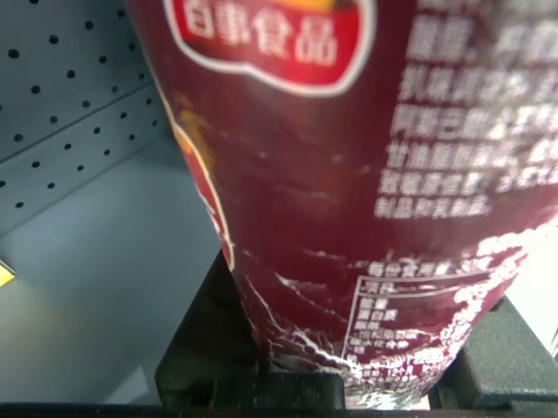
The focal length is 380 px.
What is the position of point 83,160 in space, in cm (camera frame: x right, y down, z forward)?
(-15.4, -3.8, 31.3)

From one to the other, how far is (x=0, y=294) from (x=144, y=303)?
92 mm

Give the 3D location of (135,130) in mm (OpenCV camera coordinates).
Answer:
(-123, -68, 337)

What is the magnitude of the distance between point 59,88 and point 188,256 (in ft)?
0.472

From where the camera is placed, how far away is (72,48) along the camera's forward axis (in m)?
0.262

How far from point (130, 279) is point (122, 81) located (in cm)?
15.4

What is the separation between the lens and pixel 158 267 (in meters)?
0.261

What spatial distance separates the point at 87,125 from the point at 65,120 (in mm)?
17

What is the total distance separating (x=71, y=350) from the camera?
0.226 meters

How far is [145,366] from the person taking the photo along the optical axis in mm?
223

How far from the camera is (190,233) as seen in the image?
0.280 meters

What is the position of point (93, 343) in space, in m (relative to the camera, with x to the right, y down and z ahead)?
(-0.108, 0.079, 0.229)

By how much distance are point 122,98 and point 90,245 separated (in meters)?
0.121

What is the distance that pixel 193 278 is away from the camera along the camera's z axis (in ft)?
0.851

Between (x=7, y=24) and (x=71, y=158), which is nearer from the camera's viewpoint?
(x=7, y=24)

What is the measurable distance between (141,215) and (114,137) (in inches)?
3.13

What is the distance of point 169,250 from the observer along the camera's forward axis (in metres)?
0.271

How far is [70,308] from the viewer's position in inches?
9.52

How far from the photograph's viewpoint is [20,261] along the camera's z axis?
0.265 metres

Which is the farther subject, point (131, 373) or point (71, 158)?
point (71, 158)
